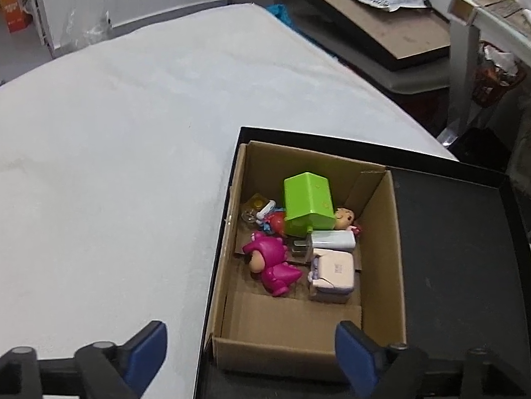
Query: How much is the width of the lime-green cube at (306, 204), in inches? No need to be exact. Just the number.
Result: 2
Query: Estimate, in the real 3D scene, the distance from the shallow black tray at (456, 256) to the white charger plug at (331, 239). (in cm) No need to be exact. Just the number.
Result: 19
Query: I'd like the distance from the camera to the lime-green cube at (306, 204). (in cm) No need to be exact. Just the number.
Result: 35
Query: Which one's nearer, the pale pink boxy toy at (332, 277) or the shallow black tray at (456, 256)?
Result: pale pink boxy toy
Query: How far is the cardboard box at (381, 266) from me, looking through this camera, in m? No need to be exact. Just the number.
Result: 0.34
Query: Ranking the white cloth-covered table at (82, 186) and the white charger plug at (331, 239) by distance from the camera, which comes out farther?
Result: white cloth-covered table
